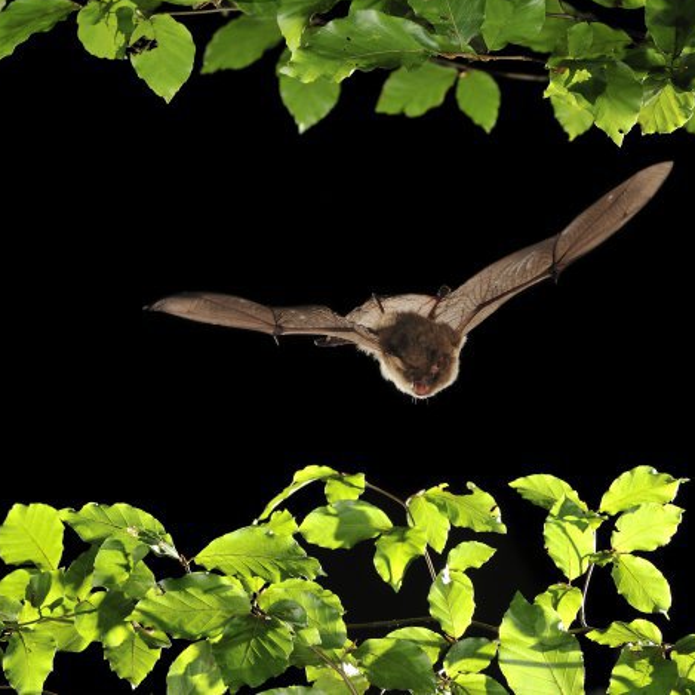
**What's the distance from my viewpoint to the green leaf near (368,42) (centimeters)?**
69.5 cm.

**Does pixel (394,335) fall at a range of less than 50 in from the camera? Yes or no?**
Yes.

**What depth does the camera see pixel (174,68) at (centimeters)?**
80.2 cm.

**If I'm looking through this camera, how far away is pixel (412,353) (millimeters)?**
889 mm.

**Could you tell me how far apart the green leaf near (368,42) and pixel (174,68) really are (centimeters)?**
15.0 cm.

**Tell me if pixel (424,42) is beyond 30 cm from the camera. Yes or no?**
Yes.

